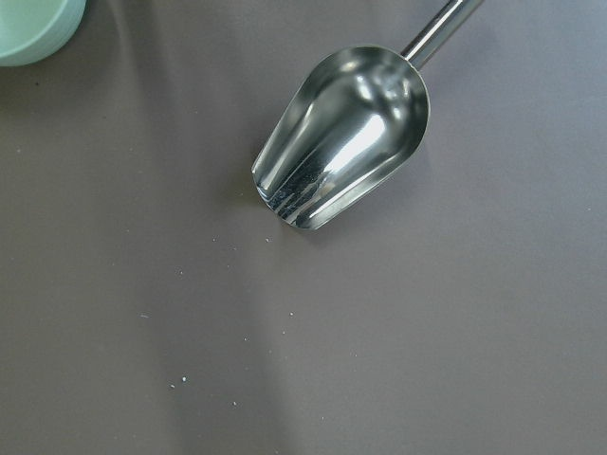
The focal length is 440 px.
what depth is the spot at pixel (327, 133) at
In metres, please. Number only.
0.330
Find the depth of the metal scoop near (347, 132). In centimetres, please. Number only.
32.9
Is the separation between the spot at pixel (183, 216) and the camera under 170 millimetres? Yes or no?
no
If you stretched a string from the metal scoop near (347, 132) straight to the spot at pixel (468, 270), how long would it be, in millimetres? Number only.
146
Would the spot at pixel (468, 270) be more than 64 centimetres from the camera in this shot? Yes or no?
no
